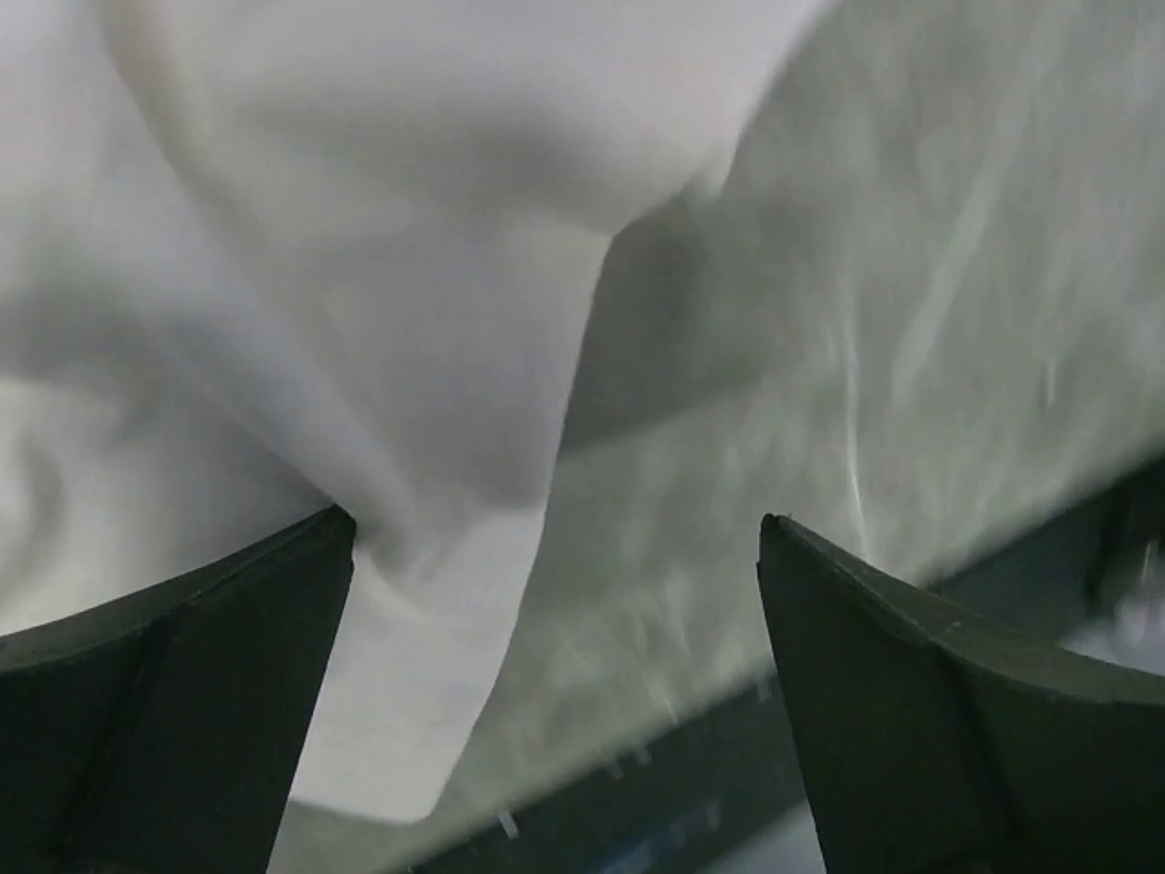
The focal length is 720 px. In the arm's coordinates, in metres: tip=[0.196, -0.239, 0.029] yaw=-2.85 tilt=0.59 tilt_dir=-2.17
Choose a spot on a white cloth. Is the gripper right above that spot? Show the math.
White cloth: at (304, 228)
Where the gripper would land: (510, 472)
Error right in the picture ≈ -0.035 m
Error up in the picture ≈ 0.060 m
Picture right, in the arm's axes = (cos(yaw), sin(yaw)) = (cos(-2.85), sin(-2.85)) = (-0.958, -0.287)
Picture up, in the arm's axes = (-sin(yaw), cos(yaw)) = (0.287, -0.958)
Move = error right × picture right + error up × picture up = -0.035 × (-0.958, -0.287) + 0.060 × (0.287, -0.958) = (0.051, -0.047) m
New position = tip + move = (0.196, -0.239) + (0.051, -0.047) = (0.247, -0.286) m
Length of the move = √(0.051² + (-0.047)²) = 0.069 m
Lined up (within 0.02 m)? 0.069 ≥ 0.02, so no
